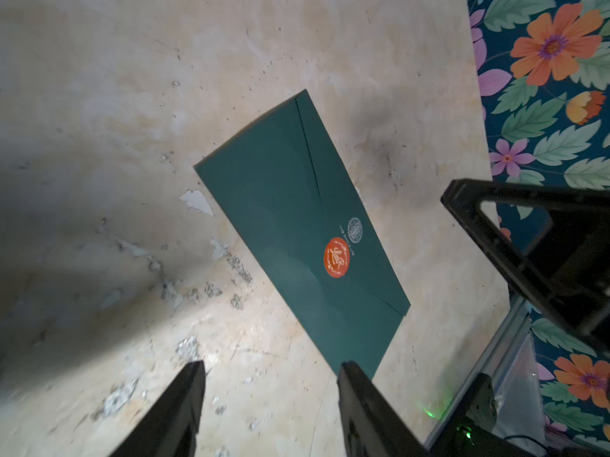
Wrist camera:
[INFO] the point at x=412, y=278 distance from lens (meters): 0.29
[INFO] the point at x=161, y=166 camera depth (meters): 0.13
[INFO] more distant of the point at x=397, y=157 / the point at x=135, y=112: point at x=397, y=157
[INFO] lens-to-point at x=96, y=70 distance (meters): 0.12
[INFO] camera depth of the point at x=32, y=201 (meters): 0.10
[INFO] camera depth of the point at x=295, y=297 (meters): 0.19
